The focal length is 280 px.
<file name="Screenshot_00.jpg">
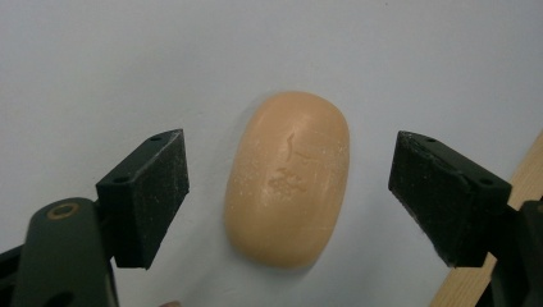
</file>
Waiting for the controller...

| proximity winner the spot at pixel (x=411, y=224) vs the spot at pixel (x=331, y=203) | The spot at pixel (x=331, y=203). |
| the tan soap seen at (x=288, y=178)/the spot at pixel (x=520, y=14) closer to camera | The tan soap seen at (x=288, y=178). |
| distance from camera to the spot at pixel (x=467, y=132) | 17.5 centimetres. |
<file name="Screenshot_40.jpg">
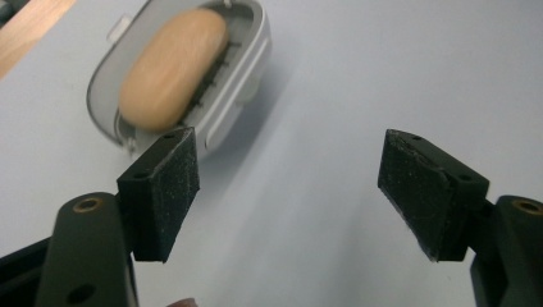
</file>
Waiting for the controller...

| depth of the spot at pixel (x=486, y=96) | 22.1 centimetres. |
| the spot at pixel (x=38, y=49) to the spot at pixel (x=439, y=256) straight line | 31.7 centimetres. |
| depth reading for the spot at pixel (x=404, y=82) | 22.3 centimetres. |
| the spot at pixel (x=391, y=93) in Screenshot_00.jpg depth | 17.8 centimetres. |
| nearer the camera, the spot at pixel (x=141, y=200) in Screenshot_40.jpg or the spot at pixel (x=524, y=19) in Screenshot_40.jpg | The spot at pixel (x=141, y=200) in Screenshot_40.jpg. |
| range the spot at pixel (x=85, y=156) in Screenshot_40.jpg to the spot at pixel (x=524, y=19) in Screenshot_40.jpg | 37.7 centimetres. |
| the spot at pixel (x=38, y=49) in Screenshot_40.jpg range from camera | 23.7 centimetres. |
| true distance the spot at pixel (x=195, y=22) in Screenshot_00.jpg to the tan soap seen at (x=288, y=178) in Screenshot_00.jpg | 12.6 centimetres. |
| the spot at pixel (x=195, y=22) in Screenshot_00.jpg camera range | 18.4 centimetres. |
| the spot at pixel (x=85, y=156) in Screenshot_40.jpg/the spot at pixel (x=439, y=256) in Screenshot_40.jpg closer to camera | The spot at pixel (x=439, y=256) in Screenshot_40.jpg. |
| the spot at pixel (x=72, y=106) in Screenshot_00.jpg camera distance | 16.3 centimetres. |
